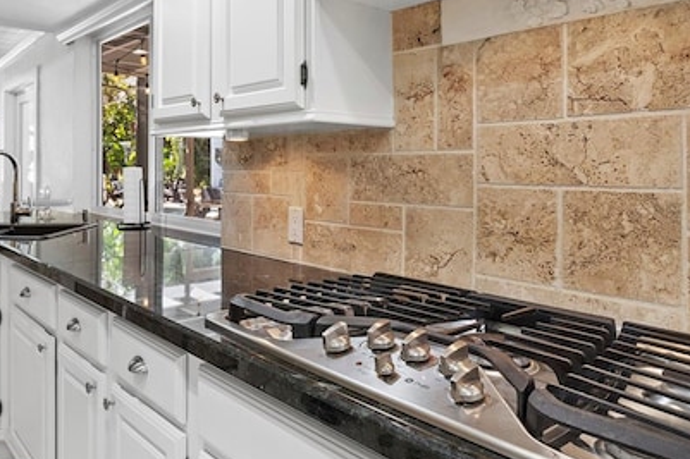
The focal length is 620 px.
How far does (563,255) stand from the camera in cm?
137

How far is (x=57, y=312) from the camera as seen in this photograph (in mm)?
1838

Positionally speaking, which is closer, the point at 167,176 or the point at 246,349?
the point at 246,349

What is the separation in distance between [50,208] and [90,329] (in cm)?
285

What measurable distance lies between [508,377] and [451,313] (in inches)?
16.7

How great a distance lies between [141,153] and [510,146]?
2.61 metres

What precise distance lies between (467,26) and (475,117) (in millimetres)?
220

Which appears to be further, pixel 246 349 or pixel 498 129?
pixel 498 129

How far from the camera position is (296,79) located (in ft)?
5.03

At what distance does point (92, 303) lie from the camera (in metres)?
1.58

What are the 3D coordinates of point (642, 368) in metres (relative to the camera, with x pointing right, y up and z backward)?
(0.41, -0.20, -0.92)

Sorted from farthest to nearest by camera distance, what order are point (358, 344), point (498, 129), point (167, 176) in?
point (167, 176) → point (498, 129) → point (358, 344)

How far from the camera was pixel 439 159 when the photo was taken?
5.23 ft

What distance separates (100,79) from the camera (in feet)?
12.5

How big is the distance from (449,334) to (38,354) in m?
1.54

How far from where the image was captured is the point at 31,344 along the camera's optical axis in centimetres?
207

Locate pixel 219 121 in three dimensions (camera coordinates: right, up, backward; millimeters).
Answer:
(-381, 327, -1842)

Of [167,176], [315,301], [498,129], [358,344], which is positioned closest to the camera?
[358,344]

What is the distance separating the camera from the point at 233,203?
232 cm

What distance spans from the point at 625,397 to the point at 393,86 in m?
1.12

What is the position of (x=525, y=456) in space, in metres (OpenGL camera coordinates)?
(0.18, -0.23, -0.65)

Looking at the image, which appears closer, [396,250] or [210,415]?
[210,415]

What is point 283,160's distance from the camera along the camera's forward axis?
207 centimetres
